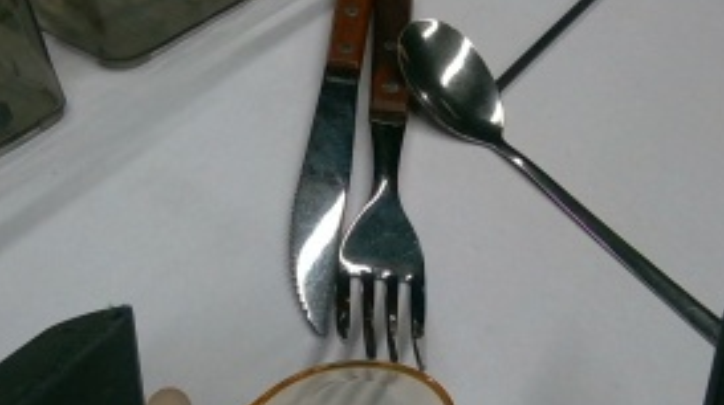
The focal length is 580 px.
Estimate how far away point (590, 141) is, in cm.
20.6
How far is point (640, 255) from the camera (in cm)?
17.4
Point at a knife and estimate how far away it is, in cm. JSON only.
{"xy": [327, 168], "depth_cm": 17.7}
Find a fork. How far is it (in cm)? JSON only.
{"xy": [380, 250], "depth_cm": 16.1}
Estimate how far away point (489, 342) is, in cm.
15.0
